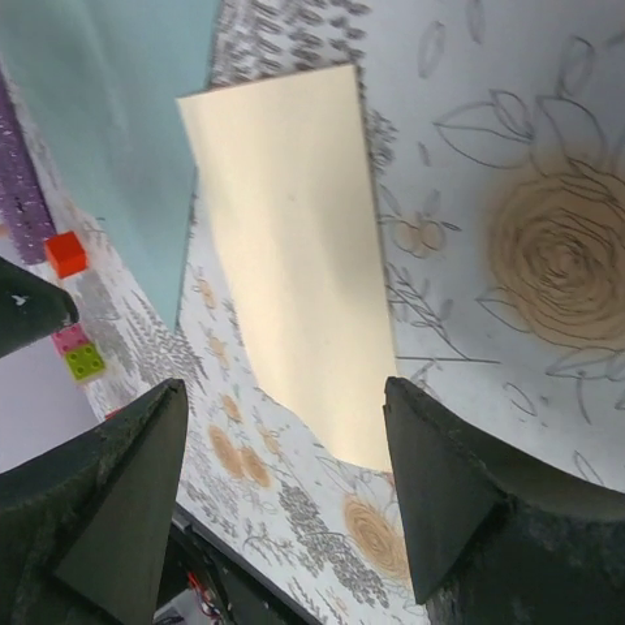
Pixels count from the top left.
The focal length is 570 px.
Give the along-axis distance from the fingertip plane to the teal envelope seen at [104, 57].
(A) 0.896 m
(B) 0.415 m
(C) 0.192 m
(D) 0.089 m
-> C
Should you shift left or right to be lined up with the teal envelope seen at [104, 57]?
(A) left
(B) right
-> A
